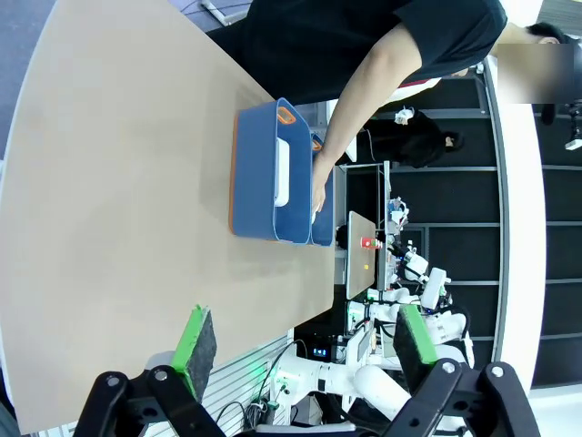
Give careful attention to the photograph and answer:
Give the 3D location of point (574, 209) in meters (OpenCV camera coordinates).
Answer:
(3.714, -0.178, 3.168)

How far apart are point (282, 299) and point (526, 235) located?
13.189ft

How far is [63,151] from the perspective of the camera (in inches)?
11.42

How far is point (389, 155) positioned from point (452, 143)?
787 millimetres

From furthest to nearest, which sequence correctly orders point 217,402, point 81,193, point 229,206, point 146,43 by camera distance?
point 217,402
point 229,206
point 146,43
point 81,193

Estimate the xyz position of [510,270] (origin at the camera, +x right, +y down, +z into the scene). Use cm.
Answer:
(277.8, 59.8, 349.9)

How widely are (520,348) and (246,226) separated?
4.30 m

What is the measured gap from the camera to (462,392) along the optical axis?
0.09 m

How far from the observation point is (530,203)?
3.47 meters

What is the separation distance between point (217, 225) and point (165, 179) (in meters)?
0.15

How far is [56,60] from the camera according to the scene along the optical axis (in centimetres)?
26.4

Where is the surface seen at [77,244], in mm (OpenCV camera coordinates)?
(-235, 23, 312)

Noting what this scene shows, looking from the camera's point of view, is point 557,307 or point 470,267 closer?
point 557,307

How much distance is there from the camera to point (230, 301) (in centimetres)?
59.9

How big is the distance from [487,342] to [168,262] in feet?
15.18

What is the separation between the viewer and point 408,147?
11.784ft

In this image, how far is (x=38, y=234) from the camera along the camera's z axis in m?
0.27

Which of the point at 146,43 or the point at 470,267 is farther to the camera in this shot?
the point at 470,267

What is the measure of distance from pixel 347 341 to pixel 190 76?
6.951 ft

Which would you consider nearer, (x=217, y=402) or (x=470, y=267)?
(x=217, y=402)

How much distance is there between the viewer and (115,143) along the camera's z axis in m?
0.36

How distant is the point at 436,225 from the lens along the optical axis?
4.30 metres

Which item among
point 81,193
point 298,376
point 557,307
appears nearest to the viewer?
point 81,193
